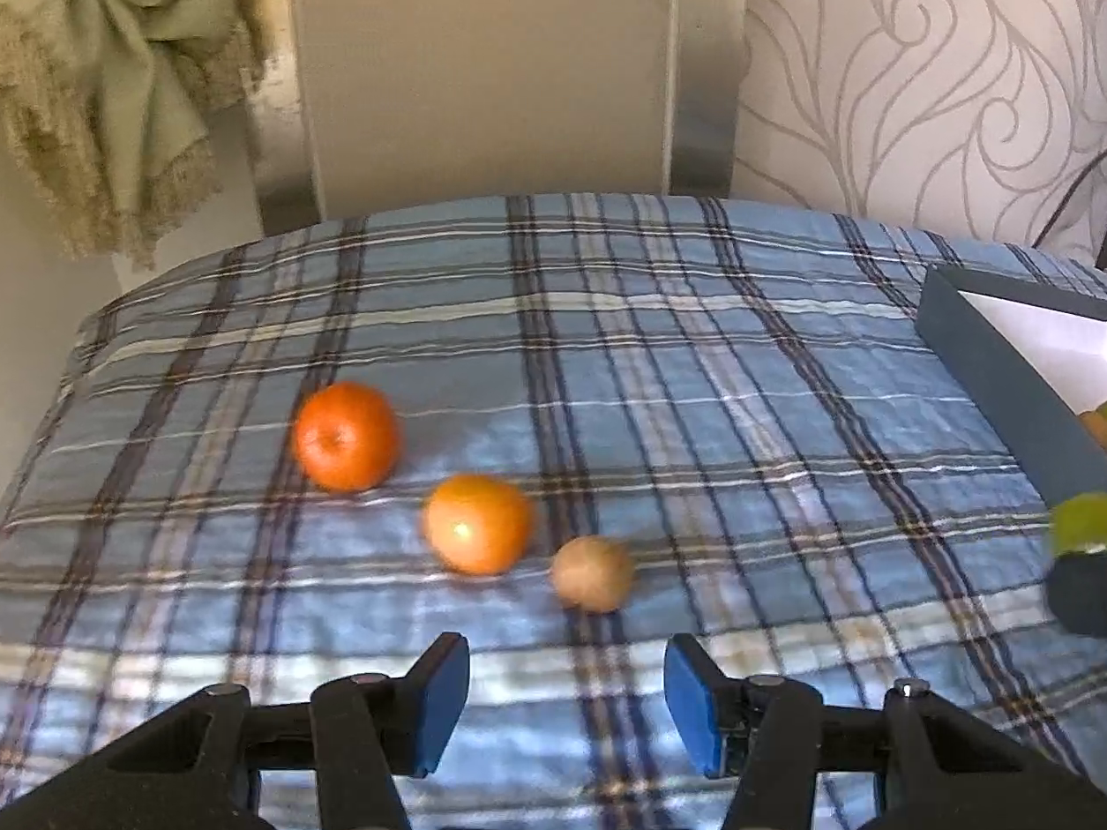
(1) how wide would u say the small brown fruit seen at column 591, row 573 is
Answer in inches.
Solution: 1.0 in
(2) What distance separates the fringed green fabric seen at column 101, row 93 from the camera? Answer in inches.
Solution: 10.8 in
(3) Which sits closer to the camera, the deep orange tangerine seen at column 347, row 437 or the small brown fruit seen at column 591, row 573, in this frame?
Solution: the small brown fruit
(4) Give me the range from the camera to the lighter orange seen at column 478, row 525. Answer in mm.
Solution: 192 mm
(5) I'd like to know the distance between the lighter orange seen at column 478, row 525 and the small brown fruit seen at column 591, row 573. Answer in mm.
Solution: 36 mm
